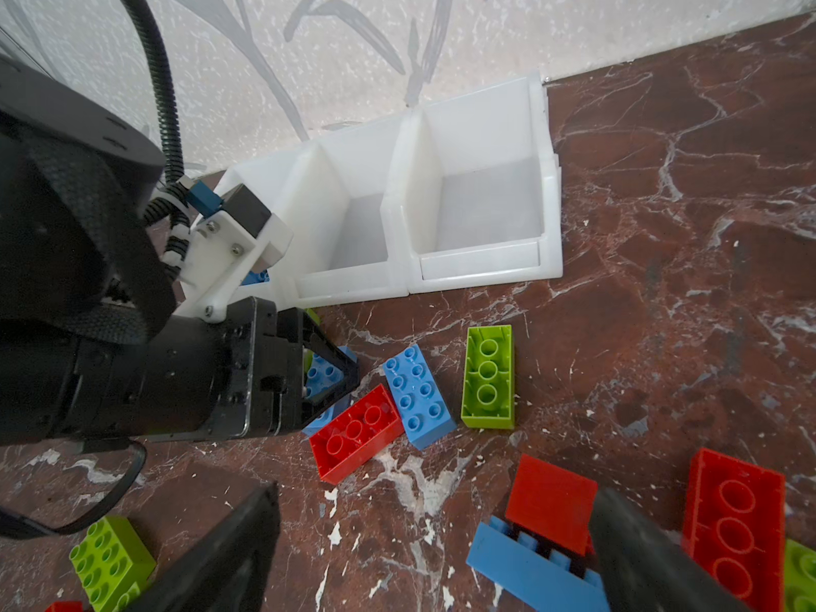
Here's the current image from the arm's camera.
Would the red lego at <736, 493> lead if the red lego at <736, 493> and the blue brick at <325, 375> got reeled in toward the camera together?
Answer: yes
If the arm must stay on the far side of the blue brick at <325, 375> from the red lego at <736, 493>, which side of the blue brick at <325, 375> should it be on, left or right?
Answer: left
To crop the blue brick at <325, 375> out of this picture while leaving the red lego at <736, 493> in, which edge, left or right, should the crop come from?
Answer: left
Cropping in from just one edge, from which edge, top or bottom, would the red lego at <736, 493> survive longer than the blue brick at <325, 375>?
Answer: top
